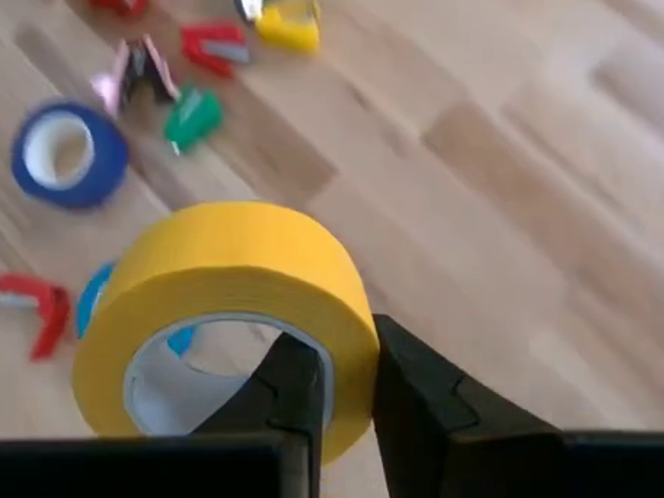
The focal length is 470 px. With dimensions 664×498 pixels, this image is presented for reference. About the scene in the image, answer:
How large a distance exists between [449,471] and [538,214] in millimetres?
234

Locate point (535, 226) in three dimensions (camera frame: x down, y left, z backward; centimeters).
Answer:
(-1.2, -11.1, -26.4)

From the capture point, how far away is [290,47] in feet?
0.937

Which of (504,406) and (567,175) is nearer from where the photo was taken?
(504,406)

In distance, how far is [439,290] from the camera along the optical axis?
0.262 m

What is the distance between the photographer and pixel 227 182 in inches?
11.03

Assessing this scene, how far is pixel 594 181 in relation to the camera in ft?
0.875

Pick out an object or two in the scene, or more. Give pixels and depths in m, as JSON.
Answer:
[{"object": "yellow tape roll", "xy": [223, 310], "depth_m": 0.078}]

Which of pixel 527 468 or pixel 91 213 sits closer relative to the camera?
pixel 527 468

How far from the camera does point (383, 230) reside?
0.884 ft

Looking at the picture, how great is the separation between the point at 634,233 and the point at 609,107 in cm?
7.3

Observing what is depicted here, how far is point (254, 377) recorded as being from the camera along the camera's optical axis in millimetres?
73

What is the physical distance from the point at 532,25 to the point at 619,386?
208 millimetres

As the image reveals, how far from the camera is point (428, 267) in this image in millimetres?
264

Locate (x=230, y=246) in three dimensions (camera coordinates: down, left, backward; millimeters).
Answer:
(0, 17, -79)

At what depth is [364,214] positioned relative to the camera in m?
0.272

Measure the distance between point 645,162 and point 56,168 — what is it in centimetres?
34.7
